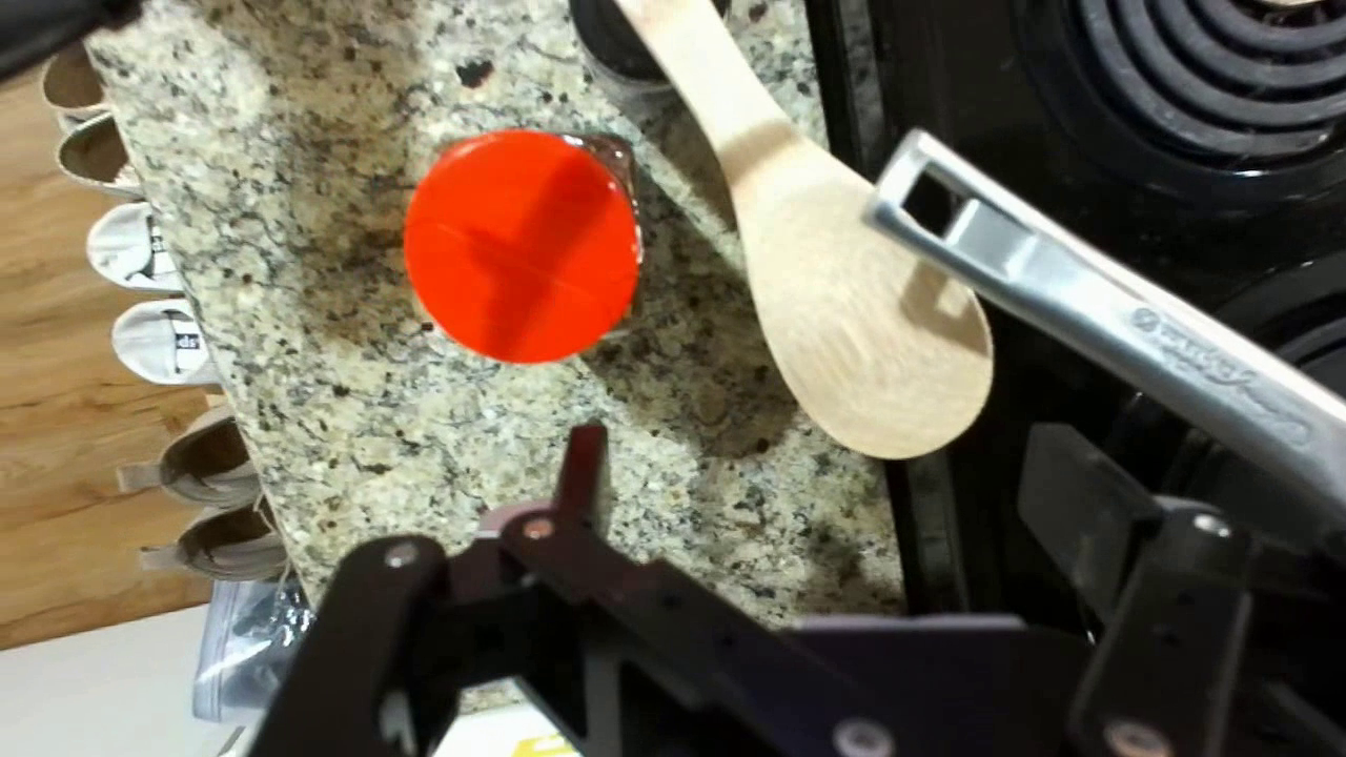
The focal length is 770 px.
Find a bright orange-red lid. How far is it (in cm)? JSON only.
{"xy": [521, 243], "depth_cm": 18.2}
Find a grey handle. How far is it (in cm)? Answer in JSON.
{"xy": [1031, 266], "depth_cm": 16.9}
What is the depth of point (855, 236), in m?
0.219
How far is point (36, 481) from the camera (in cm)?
119.7
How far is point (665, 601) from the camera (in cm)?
9.1
